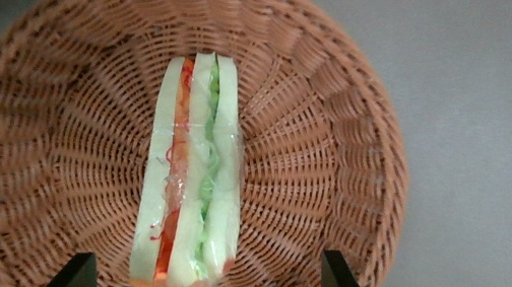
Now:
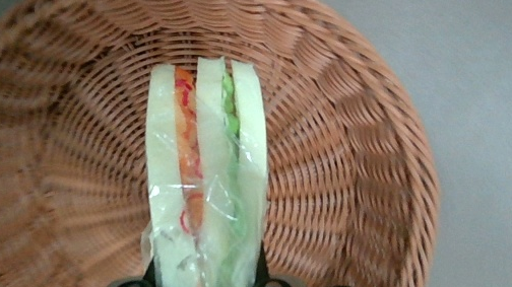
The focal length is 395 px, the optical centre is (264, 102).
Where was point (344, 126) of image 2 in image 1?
[330, 121]
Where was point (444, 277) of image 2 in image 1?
[409, 267]
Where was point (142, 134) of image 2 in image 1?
[149, 116]
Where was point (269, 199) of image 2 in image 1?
[259, 182]
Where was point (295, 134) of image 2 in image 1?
[287, 124]
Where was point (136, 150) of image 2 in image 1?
[144, 129]
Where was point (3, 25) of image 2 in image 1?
[44, 3]
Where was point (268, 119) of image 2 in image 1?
[263, 109]
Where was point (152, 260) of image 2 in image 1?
on the gripper
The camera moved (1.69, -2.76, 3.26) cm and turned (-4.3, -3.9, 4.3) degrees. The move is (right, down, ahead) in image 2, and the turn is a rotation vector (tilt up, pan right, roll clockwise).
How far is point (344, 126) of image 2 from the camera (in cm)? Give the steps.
Match in image 1: (330, 121)
Lens distortion: small
With the camera's turn undone = (330, 121) rotated by (4.3, 3.9, -4.3) degrees = (358, 85)
Disparity in y = 85 - 126 = -41 px
Pixels from centre = 85 - 102 = -17 px
Depth = (focal length * move down - pixels from centre * move ahead) / disparity = (395 * (-2.76) - (-17) * 3.26) / (-41) = (-1090.2 - (-55.42)) / (-41) = -1034.78 / (-41) = 25.2 cm
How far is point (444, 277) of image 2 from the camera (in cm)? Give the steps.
Match in image 1: (409, 267)
Lens distortion: small
With the camera's turn undone = (409, 267) rotated by (4.3, 3.9, -4.3) degrees = (447, 225)
Disparity in y = 225 - 277 = -52 px
Pixels from centre = 225 - 102 = 123 px
Depth = (focal length * move down - pixels from centre * move ahead) / disparity = (395 * (-2.76) - 123 * 3.26) / (-52) = (-1090.2 - 400.98) / (-52) = -1491.18 / (-52) = 28.7 cm
